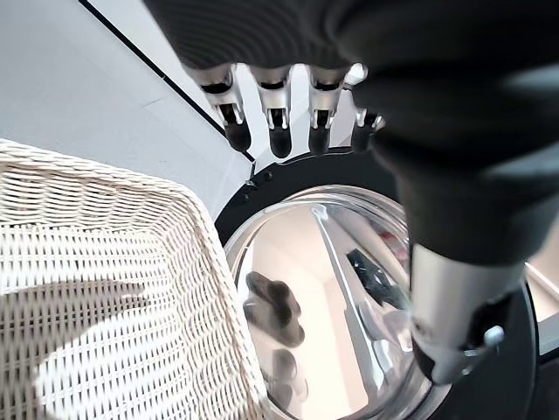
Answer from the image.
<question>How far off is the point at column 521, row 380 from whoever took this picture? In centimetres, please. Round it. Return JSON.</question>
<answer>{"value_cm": 24}</answer>
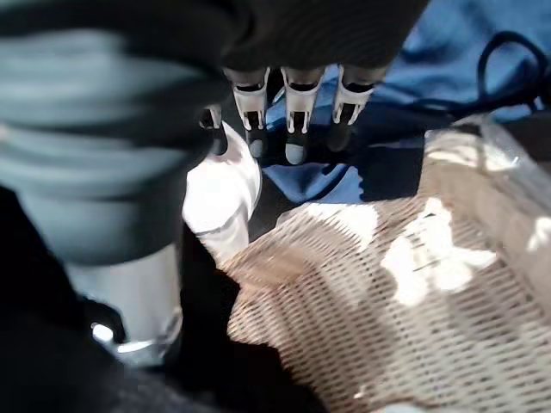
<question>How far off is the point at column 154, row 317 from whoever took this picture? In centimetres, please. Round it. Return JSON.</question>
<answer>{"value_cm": 9}</answer>
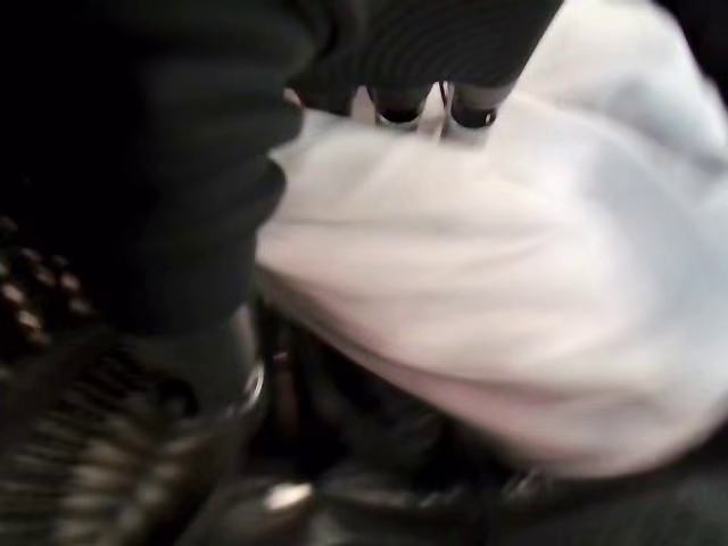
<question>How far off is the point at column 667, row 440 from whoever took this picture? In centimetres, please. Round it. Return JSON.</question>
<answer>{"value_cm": 11}</answer>
